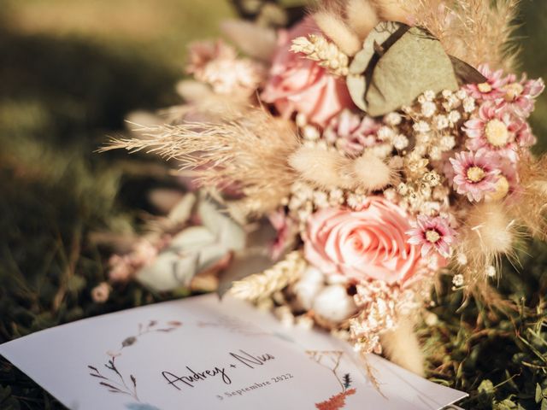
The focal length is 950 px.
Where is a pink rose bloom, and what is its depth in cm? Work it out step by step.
Position in the image: (363, 243)
Edges: (306, 234), (420, 252)
Size in the image = sqrt((420 - 306)^2 + (252 - 234)^2) = 115 px
Actual size ≈ 5.6 cm
Depth = focal length * actual size / size in the image = 950 * 5.6 / 115 = 46.3 cm
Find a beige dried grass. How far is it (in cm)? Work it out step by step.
Position in the image: (228, 155)
Edges: (112, 139), (291, 168)
Size in the image = sqrt((291 - 112)^2 + (168 - 139)^2) = 181 px
Actual size ≈ 9.2 cm
Depth = focal length * actual size / size in the image = 950 * 9.2 / 181 = 48.3 cm
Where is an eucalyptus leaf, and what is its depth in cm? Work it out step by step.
Position in the image: (409, 73)
Edges: (367, 105), (442, 47)
Size in the image = sqrt((442 - 367)^2 + (105 - 47)^2) = 95 px
Actual size ≈ 4.5 cm
Depth = focal length * actual size / size in the image = 950 * 4.5 / 95 = 45.0 cm
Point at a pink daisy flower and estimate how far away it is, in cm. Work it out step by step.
Position in the image: (493, 131)
Edges: (463, 125), (515, 135)
Size in the image = sqrt((515 - 463)^2 + (135 - 125)^2) = 53 px
Actual size ≈ 2.5 cm
Depth = focal length * actual size / size in the image = 950 * 2.5 / 53 = 44.8 cm
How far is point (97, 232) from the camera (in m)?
0.571
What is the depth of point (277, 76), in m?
0.507
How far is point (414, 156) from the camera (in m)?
0.448
